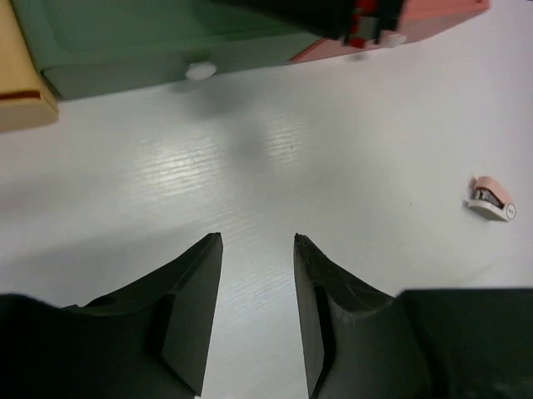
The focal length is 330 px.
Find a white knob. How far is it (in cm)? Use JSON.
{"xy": [198, 71], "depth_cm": 23.1}
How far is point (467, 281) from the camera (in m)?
0.42
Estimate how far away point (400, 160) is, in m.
0.37
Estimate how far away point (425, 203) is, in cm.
38.5
